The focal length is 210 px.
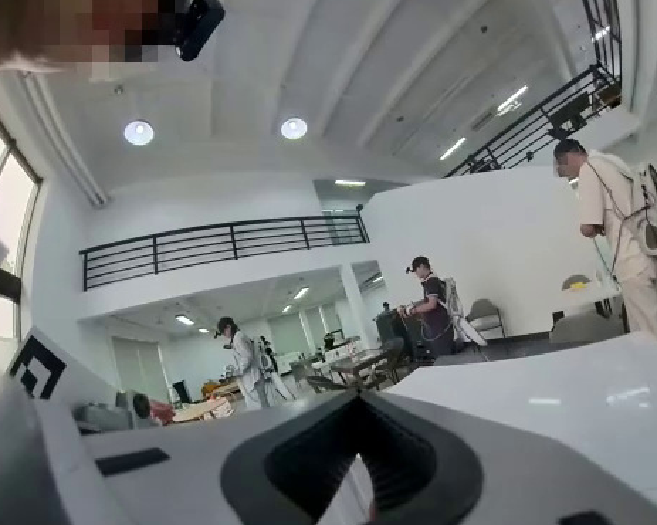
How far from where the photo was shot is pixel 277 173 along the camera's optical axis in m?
4.858

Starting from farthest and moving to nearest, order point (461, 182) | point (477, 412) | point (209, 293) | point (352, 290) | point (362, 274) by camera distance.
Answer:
point (362, 274) → point (352, 290) → point (209, 293) → point (461, 182) → point (477, 412)

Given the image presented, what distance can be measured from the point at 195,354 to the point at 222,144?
531.1cm

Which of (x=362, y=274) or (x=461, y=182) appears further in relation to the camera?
(x=362, y=274)

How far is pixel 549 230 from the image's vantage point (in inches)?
68.11

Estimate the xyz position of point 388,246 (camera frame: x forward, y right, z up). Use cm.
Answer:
(429.9, 121.4, 35.3)

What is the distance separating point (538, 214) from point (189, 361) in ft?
25.632

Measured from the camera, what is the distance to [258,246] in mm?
4187

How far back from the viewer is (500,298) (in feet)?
7.563

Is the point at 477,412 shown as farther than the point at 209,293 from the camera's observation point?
No

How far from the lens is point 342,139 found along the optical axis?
5.510 m

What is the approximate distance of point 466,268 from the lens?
2.762 meters

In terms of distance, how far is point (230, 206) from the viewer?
426.1cm

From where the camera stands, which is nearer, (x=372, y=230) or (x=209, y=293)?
(x=209, y=293)

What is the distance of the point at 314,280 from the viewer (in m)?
4.772

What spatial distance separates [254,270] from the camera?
401.8 cm

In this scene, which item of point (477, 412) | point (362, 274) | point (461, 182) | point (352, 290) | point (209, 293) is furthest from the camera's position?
point (362, 274)

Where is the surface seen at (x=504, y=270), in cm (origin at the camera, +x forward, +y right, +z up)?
(225.5, 229.8, -4.7)

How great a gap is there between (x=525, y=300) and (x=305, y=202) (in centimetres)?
447.1

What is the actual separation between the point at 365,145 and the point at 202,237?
472.2 cm

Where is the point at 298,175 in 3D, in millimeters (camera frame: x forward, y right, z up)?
(4984, -726, 2049)

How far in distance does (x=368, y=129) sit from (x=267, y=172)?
281.3cm

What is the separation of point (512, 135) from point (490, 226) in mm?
2479
